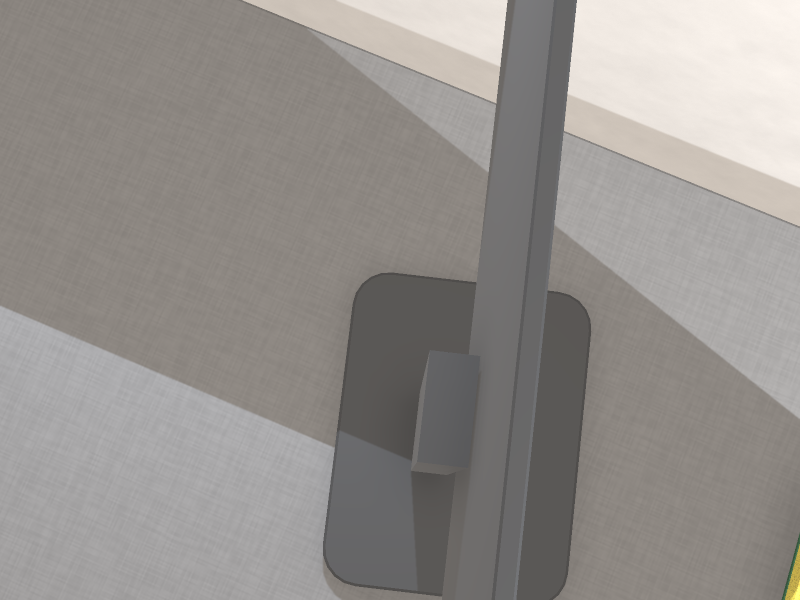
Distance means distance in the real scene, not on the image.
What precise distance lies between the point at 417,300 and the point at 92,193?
249 mm

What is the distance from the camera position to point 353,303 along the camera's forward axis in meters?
0.908

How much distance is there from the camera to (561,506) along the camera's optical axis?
2.906ft

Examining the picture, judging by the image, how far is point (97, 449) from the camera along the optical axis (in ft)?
2.955

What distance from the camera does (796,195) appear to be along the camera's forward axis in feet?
4.142

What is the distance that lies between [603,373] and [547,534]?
0.121 m

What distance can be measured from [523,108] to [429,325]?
1.232 ft

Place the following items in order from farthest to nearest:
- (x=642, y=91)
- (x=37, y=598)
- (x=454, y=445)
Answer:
(x=642, y=91) → (x=37, y=598) → (x=454, y=445)

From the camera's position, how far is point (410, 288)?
908 millimetres

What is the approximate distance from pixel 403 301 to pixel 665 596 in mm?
274

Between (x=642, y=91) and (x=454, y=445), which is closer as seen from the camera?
(x=454, y=445)

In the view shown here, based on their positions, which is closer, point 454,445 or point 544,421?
point 454,445

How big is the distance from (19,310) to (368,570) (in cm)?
30.9

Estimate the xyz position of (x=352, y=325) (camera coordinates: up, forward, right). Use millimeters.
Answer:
(-18, 904, -34)

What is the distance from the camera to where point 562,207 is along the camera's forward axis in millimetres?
927

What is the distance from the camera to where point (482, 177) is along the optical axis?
93.0 cm

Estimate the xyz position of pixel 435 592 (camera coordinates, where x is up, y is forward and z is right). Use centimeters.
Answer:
(-20.0, 87.7, 2.4)

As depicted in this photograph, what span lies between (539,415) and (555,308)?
77 millimetres

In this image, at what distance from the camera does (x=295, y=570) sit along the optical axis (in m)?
0.889

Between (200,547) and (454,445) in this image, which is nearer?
(454,445)

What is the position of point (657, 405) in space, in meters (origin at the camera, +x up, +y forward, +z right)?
(-0.075, 0.906, 0.182)

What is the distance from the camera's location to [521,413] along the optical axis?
1.393 feet

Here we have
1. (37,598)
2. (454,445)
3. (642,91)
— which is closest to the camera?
(454,445)
